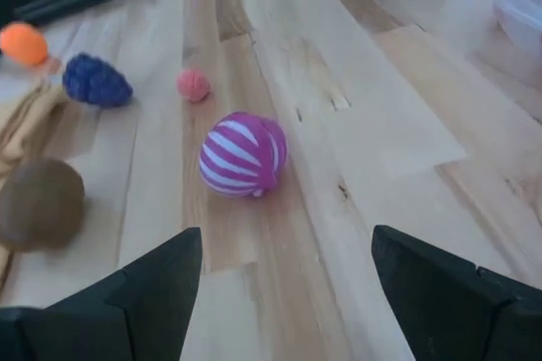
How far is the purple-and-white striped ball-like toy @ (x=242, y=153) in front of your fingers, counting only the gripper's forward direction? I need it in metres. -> ~0.07 metres
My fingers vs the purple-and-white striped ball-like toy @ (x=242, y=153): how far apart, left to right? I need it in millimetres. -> left: 19 millimetres
